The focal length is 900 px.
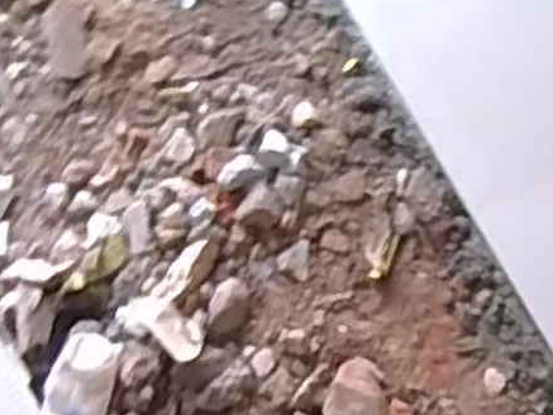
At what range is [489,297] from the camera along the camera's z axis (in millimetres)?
1230

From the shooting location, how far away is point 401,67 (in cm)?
135.6

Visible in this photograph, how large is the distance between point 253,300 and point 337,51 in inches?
15.91

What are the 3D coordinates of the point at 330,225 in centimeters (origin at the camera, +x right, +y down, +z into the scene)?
(8.4, 2.7, 133.1)

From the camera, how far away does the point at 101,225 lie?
1.401 metres

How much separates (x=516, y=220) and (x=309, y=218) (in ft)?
0.998

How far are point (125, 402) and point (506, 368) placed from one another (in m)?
0.516

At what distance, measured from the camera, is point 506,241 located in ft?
4.072

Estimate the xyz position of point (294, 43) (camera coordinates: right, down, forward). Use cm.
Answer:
(3.3, -25.8, 143.5)

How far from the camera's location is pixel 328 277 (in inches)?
51.91

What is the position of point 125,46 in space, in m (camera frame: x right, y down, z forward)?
(-0.226, -0.255, 1.489)

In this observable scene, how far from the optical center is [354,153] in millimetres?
1359

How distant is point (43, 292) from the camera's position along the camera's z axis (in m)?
1.378

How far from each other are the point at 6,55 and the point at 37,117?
11.6 centimetres

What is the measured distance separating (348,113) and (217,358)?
0.409 meters

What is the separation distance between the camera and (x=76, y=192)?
1450 millimetres

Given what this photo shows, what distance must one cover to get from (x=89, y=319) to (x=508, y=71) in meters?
0.706

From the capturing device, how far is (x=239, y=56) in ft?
4.775
